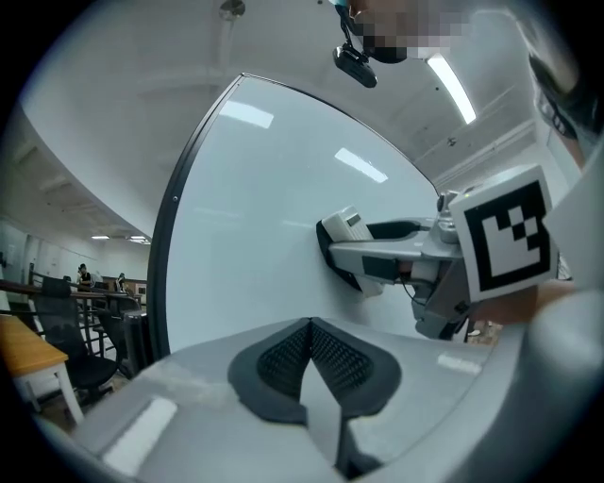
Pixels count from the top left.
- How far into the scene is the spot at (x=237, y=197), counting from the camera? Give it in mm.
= 146
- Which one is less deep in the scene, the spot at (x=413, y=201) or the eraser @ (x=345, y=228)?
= eraser @ (x=345, y=228)
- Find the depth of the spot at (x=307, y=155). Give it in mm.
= 215
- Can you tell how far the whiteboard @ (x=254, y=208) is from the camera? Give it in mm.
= 151
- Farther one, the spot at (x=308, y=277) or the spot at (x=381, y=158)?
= spot at (x=381, y=158)
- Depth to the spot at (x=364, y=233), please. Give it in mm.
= 161
